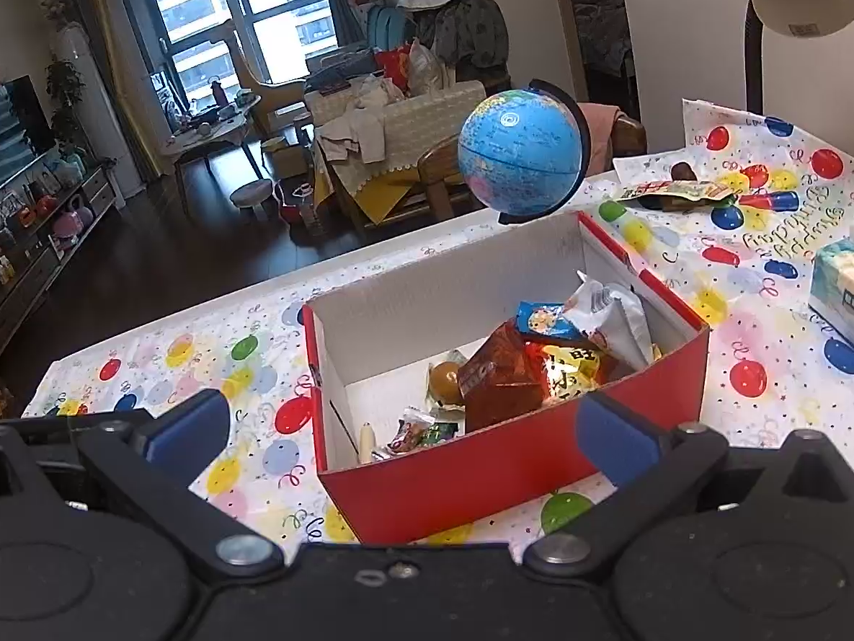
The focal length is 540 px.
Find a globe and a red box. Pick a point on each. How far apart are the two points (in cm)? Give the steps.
Globe: pixel (518, 151), depth ≈ 51.9 cm
Red box: pixel (374, 333), depth ≈ 52.0 cm
Offset across the image ≈ 22.9 cm
Depth offset = 52.0 - 51.9 = 0.1 cm
Total distance = sqrt(offset across the image^2 + depth offset^2) = sqrt(22.9^2 + 0.1^2) = 22.9 cm
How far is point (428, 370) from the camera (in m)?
0.528
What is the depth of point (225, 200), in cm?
352.5
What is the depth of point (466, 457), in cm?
32.4
